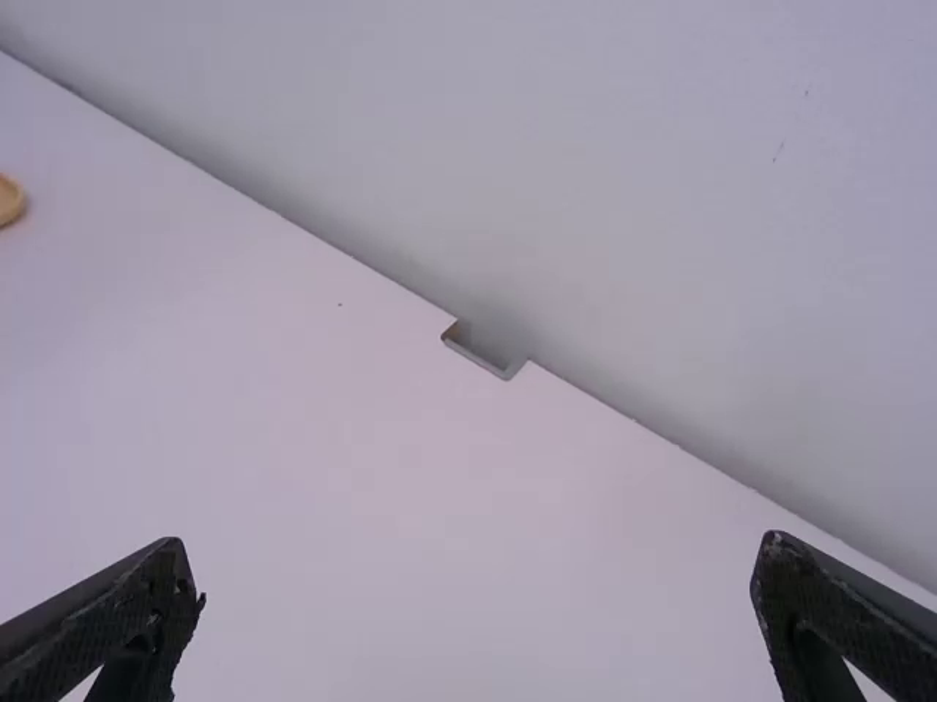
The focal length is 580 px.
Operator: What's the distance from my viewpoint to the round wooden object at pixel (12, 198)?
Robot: 45.8 cm
